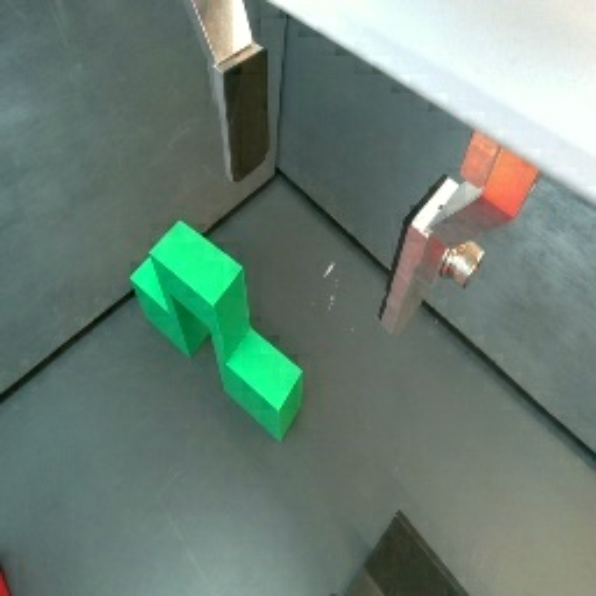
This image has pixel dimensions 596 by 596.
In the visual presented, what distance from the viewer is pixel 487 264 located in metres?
0.32

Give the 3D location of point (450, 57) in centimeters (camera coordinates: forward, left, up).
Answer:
(6.7, -2.9, 3.4)

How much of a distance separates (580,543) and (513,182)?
276mm

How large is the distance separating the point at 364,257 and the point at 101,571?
304 mm

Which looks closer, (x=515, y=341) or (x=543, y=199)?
(x=543, y=199)

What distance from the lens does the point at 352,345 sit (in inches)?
13.20

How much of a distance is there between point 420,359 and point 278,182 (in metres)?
0.23

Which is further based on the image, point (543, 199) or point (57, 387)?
point (57, 387)

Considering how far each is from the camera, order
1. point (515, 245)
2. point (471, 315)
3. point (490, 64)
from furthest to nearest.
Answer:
point (471, 315)
point (515, 245)
point (490, 64)

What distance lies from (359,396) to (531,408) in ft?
0.48

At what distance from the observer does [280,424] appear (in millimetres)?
275

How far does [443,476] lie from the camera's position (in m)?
0.28

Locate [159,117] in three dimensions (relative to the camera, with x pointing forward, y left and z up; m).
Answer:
(0.358, 0.130, 0.136)

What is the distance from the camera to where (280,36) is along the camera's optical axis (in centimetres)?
42.4

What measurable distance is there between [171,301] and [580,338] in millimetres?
317

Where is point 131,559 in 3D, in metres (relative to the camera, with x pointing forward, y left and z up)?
(0.253, 0.112, -0.137)

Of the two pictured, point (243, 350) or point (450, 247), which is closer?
point (450, 247)

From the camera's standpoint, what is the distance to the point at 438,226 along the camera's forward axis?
0.341 ft

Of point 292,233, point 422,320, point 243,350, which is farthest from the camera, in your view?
point 292,233

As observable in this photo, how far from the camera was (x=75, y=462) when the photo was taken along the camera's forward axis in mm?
285

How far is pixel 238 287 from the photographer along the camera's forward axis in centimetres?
25.0

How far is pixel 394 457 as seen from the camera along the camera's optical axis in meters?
0.29

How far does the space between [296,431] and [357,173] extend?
209 millimetres
